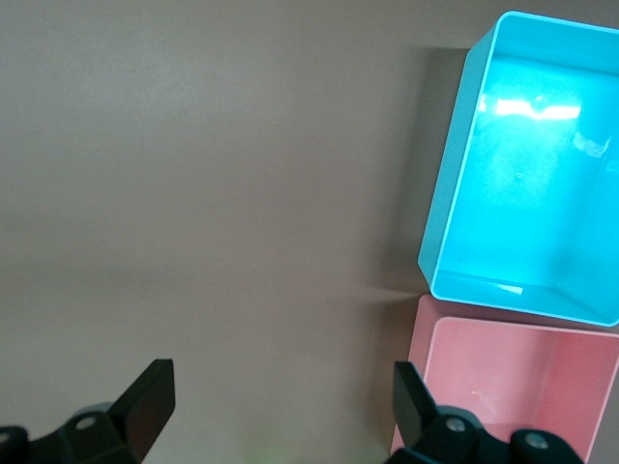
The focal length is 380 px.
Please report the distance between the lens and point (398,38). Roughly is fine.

approximately 19 inches

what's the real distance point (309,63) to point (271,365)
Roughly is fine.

approximately 18 inches

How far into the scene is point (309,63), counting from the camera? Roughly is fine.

approximately 19 inches

